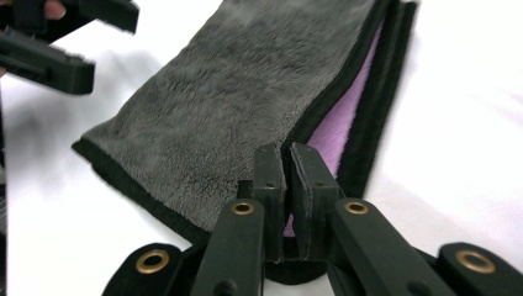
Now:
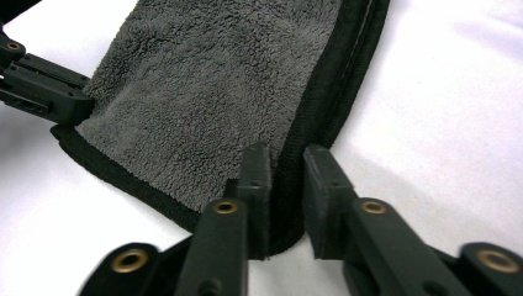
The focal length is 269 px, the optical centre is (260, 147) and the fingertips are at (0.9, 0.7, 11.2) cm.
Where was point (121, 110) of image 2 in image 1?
[147, 139]
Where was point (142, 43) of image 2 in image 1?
[173, 85]
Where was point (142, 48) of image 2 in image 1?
[172, 89]
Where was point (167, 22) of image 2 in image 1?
[196, 68]
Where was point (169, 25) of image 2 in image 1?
[198, 70]
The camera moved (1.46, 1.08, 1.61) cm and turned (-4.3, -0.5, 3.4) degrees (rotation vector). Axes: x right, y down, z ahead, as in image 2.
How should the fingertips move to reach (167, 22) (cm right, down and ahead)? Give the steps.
In image 1: (196, 68)
Lens distortion: small
Corrected for the turn = (196, 68) rotated by (4.3, 0.5, -3.4) degrees = (192, 50)
Parallax in y = 50 − 22 = 28 px
Pixels from centre = 50 − 147 = -97 px
Depth = (focal length × move down − pixels from centre × move ahead) ÷ parallax = (269 × 1.08 − (-97) × 1.61) ÷ 28 = (290.52 − (-156.17)) ÷ 28 = 446.69 ÷ 28 = 16.0 cm
Right of the camera = (x − centre x) × depth ÷ focal length = (167 − 260) × 16.0 ÷ 269 = -5.5 cm
Down from the camera = (y − centre y) × depth ÷ focal length = (22 − 147) × 16.0 ÷ 269 = -7.4 cm
Offset = (right, down, depth) − fingertips = (-5.5, -7.4, 16.0) − (0.9, 0.7, 11.2) = (-6.4, -8.1, 4.8) cm
If I closed now, would that point be between the fingertips? no
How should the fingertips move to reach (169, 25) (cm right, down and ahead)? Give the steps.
In image 1: (198, 70)
Lens distortion: small
Corrected for the turn = (198, 70) rotated by (4.3, 0.5, -3.4) degrees = (194, 52)
Parallax in y = 52 − 25 = 27 px
Pixels from centre = 52 − 147 = -95 px
Depth = (focal length × move down − pixels from centre × move ahead) ÷ parallax = (269 × 1.08 − (-95) × 1.61) ÷ 27 = (290.52 − (-152.95)) ÷ 27 = 443.47 ÷ 27 = 16.4 cm
Right of the camera = (x − centre x) × depth ÷ focal length = (169 − 260) × 16.4 ÷ 269 = -5.5 cm
Down from the camera = (y − centre y) × depth ÷ focal length = (25 − 147) × 16.4 ÷ 269 = -7.4 cm
Offset = (right, down, depth) − fingertips = (-5.5, -7.4, 16.4) − (0.9, 0.7, 11.2) = (-6.4, -8.1, 5.2) cm
If I closed now, would that point be between the fingertips? no
